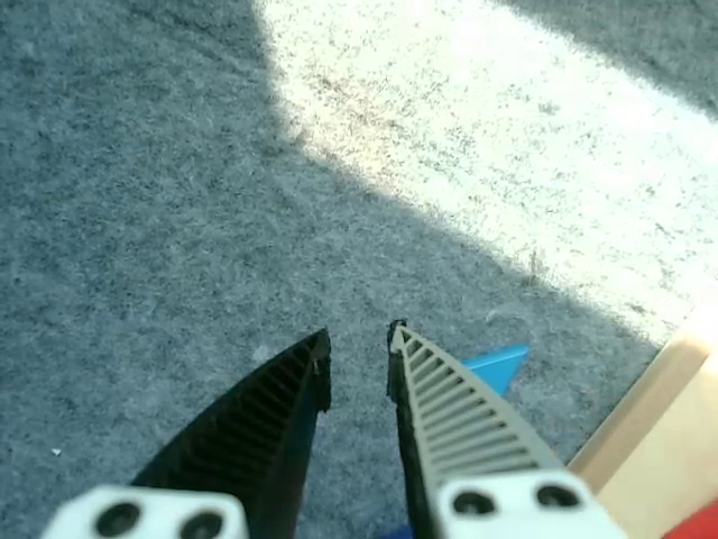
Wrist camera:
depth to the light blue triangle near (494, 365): 17 centimeters
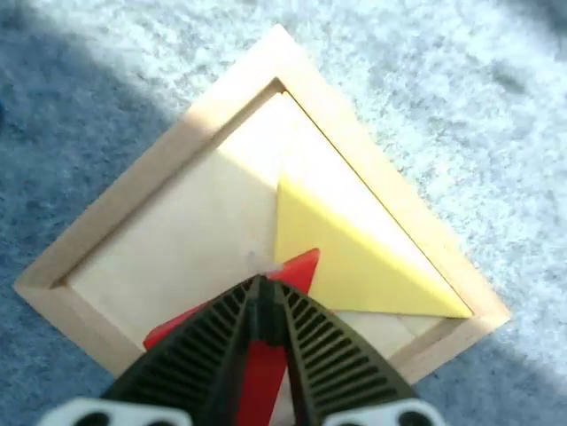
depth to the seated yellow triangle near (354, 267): 13 centimeters
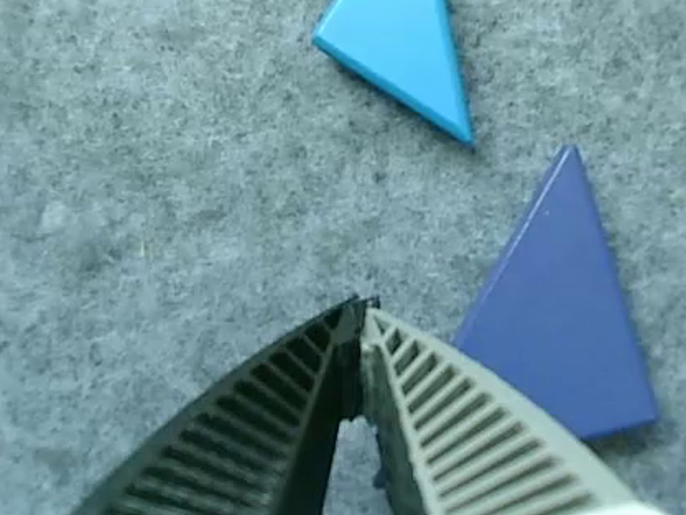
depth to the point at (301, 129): 14 centimeters
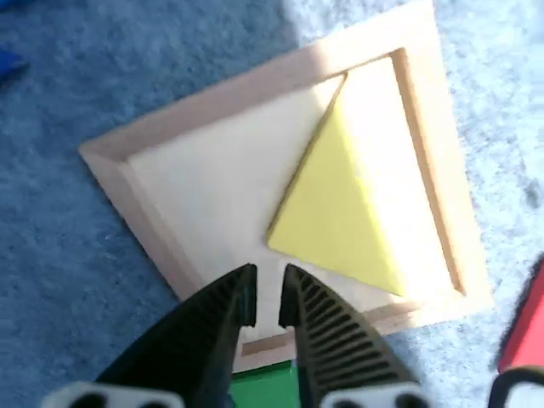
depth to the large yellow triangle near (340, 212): 14 centimeters
